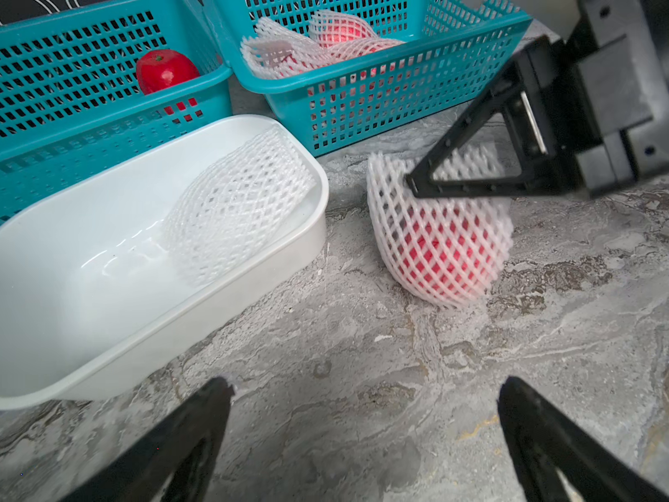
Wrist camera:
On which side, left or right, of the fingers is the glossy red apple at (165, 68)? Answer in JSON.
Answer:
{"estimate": "left"}
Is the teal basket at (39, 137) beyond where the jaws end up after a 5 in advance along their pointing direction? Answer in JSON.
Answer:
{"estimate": true}
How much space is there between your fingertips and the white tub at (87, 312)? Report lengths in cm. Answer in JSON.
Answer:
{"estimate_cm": 28.1}
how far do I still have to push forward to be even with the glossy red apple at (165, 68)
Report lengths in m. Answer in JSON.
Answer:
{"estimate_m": 0.322}
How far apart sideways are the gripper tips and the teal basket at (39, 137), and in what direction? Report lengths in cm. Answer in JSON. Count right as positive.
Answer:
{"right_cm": -24.0}
